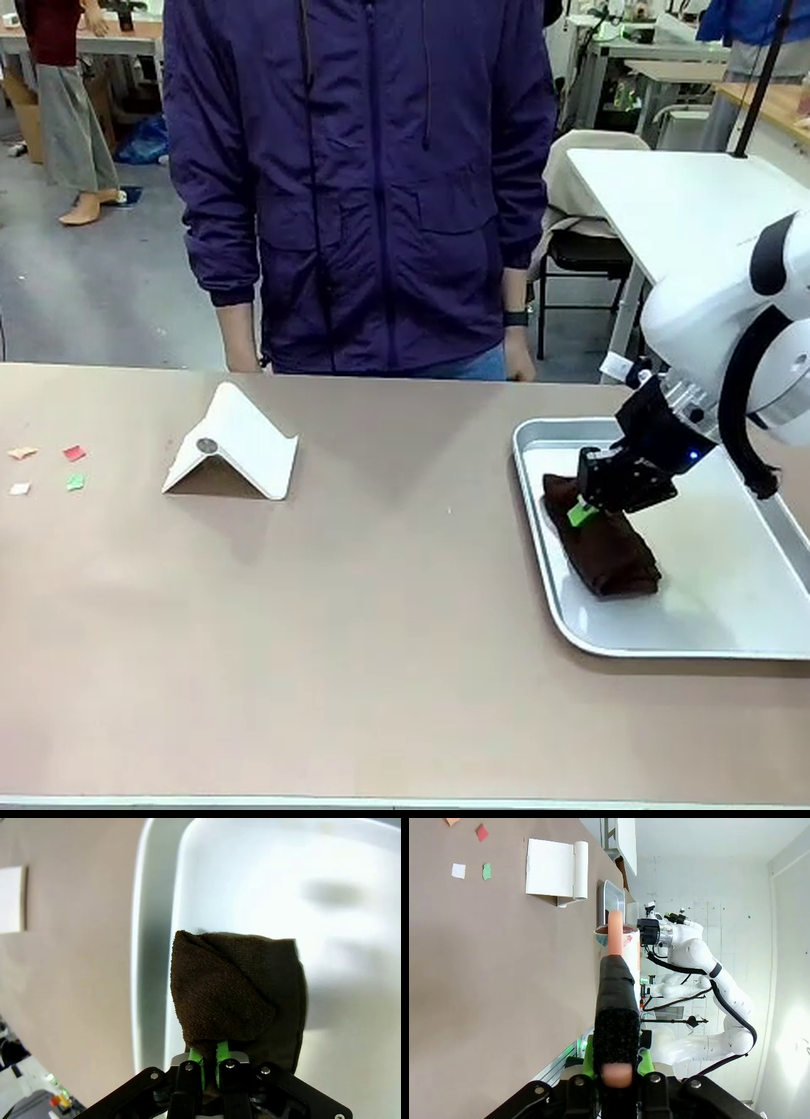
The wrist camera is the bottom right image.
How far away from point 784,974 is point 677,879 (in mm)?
2232

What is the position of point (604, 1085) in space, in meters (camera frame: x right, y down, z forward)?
(-0.002, 0.047, 0.100)

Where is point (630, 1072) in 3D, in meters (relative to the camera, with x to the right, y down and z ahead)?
(0.008, 0.040, 0.099)

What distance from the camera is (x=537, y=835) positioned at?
452mm

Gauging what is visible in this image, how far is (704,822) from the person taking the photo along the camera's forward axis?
2.76m

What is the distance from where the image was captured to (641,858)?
13.766 ft

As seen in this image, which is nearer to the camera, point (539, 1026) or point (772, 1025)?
point (539, 1026)

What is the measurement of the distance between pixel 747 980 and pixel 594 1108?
4342 millimetres

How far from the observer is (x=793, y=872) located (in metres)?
2.84

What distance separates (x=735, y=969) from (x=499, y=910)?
4.13 m

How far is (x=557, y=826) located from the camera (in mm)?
531

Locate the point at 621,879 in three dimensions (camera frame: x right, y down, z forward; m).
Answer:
(0.060, -0.422, 1.218)

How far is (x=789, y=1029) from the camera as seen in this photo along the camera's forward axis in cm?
302.5

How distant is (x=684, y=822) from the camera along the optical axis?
286.1 cm

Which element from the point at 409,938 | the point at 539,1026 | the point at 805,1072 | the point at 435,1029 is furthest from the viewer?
the point at 805,1072

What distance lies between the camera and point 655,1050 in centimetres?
100.3

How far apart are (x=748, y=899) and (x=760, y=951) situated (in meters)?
0.84

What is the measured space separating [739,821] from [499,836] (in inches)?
126.63

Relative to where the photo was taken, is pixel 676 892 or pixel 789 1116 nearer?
pixel 789 1116

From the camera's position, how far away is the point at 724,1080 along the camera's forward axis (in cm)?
399.1

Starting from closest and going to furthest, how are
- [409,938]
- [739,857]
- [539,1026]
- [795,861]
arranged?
1. [409,938]
2. [539,1026]
3. [795,861]
4. [739,857]

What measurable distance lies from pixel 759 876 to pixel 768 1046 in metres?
2.71

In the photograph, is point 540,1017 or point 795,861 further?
point 795,861
